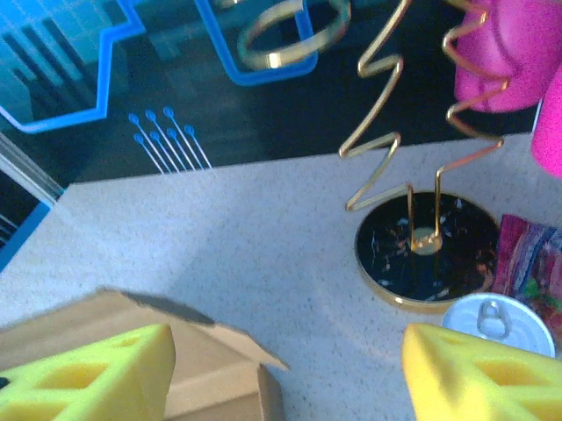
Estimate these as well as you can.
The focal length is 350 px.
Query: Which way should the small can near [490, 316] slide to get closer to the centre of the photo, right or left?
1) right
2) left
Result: 2
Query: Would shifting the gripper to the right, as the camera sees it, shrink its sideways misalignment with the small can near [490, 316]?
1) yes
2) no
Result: 1
